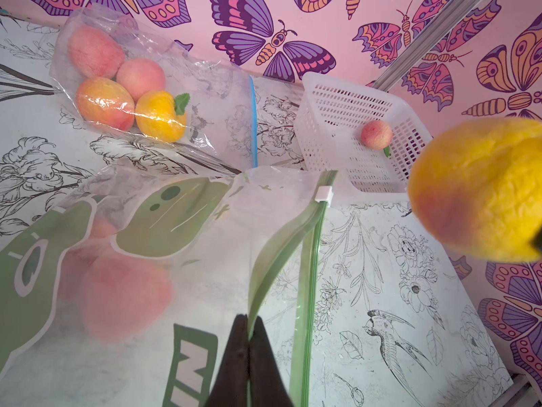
Query: With y pointing up, when moving the mouse from the pink peach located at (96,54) to the yellow fruit located at (159,123), is the vertical offset positive or negative? Return JSON.
Result: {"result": "negative"}
Query: To tow the yellow fruit located at (159,123) toward the nearer side edge of the picture, do you pull it left? Return JSON.
Result: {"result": "yes"}
Query: If each object's y is its pixel distance from the top edge of the image, which is farther from zero, the yellow fruit located at (159,123) or the pink peach? Return JSON.
Result: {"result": "the yellow fruit"}
